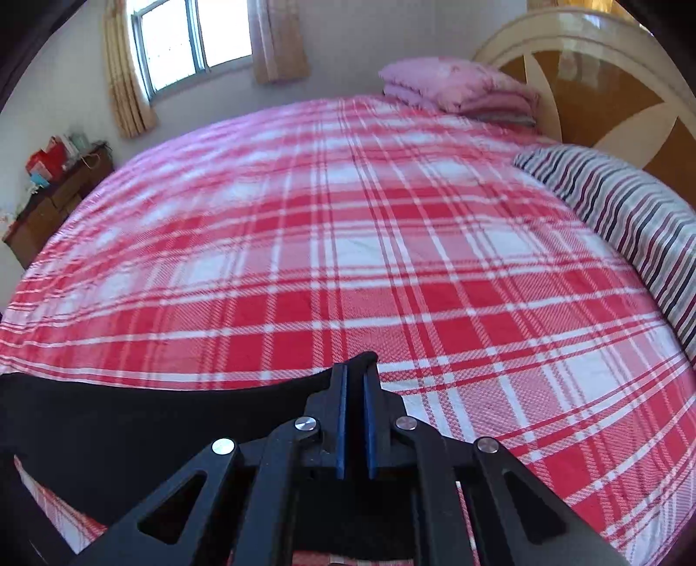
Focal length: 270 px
* **the surface at column 244, row 84/the surface at column 342, row 500 farther from lens:** surface at column 244, row 84
* **the surface at column 150, row 458 range from camera (meters):** 0.123
* **sensor-to-surface at column 155, row 142 distance (meters):** 1.504
* **lens-to-surface at column 520, row 335 distance (meters):** 0.179
* **measured depth of the surface at column 530, row 355 (meters):** 0.165
